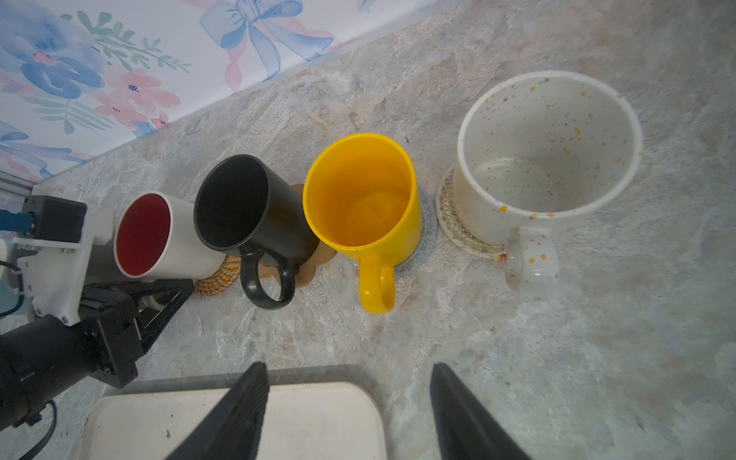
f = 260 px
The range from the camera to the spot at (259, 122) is 38.2 cm.
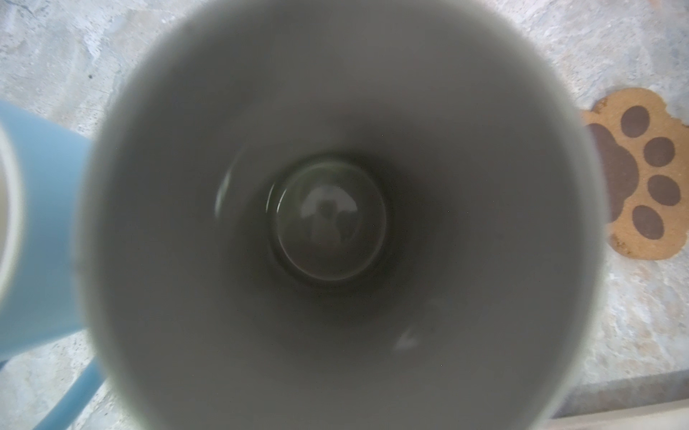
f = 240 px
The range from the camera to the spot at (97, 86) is 18.5 cm.
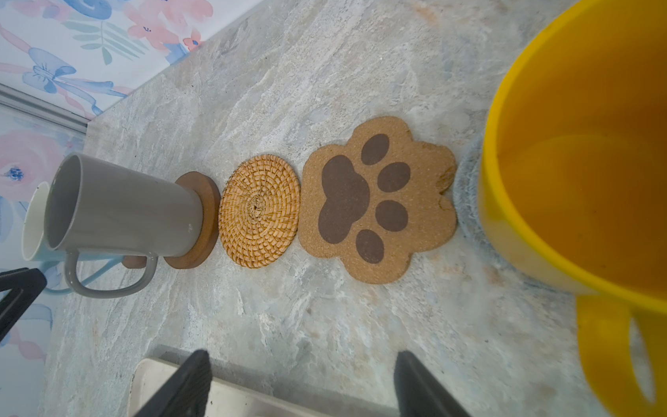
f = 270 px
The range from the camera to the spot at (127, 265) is 33.8 cm.
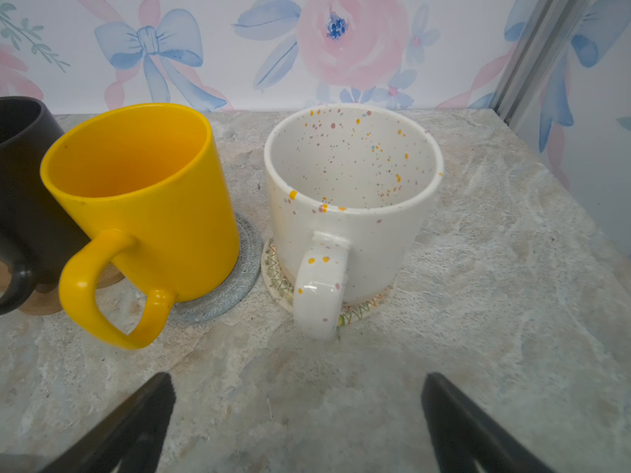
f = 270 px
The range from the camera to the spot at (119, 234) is 11.5 cm.
